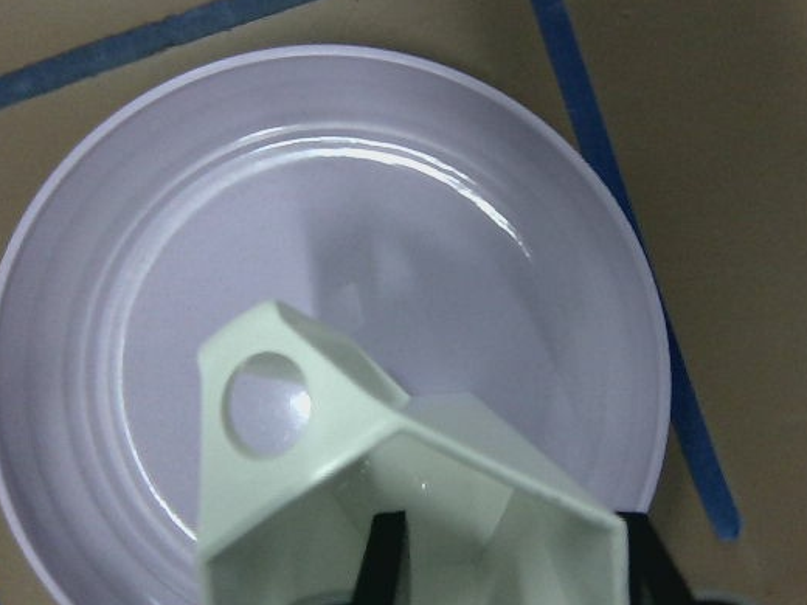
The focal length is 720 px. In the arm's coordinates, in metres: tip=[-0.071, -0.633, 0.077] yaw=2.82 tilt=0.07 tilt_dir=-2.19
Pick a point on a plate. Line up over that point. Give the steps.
Plate: pixel (367, 188)
Where the gripper would land: (495, 454)
Offset right in the image ≈ -0.040 m
Offset up in the image ≈ 0.087 m
Image right, in the arm's axes = (cos(yaw), sin(yaw)) = (cos(2.82), sin(2.82)) = (-0.949, 0.316)
Image up, in the arm's axes = (-sin(yaw), cos(yaw)) = (-0.316, -0.949)
Move = offset right × image right + offset up × image up = -0.040 × (-0.949, 0.316) + 0.087 × (-0.316, -0.949) = (0.010, -0.095) m
New position = tip + move = (-0.071, -0.633) + (0.010, -0.095) = (-0.061, -0.728) m
Length of the move = √(0.010² + (-0.095)²) = 0.096 m
Lined up before moving (within 0.02 m)? 0.096 ≥ 0.02, so no
